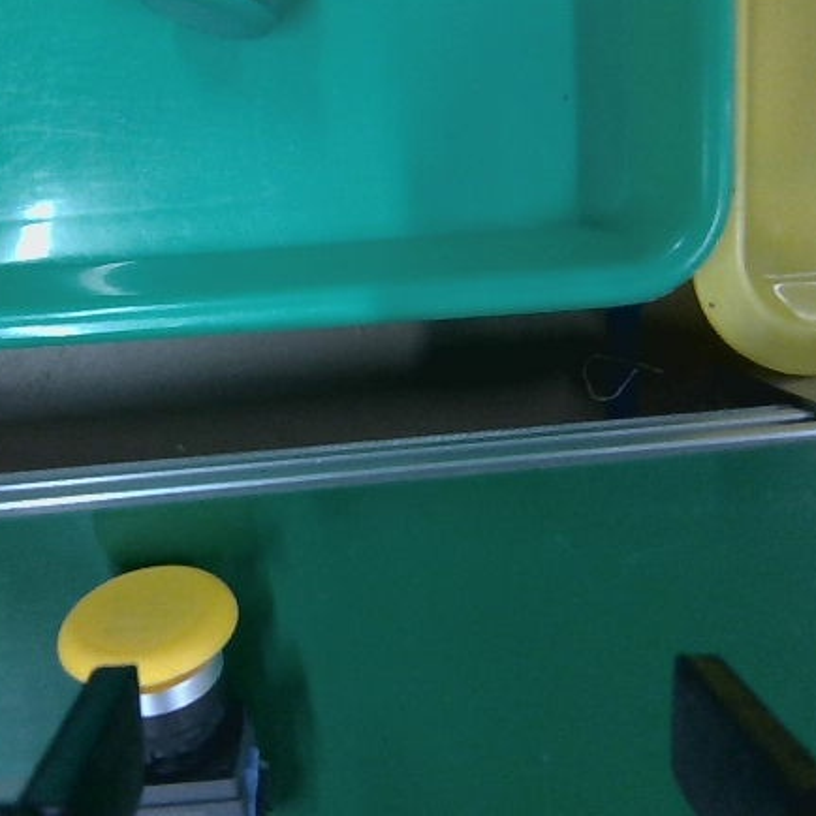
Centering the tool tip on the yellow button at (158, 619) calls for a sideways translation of 51 mm left.
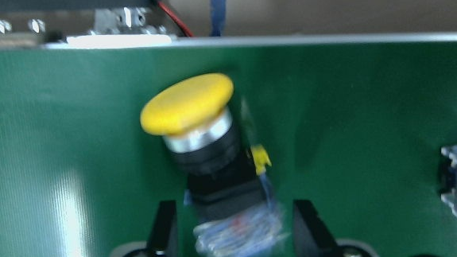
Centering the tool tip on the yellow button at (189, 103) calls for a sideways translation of 19 mm left.
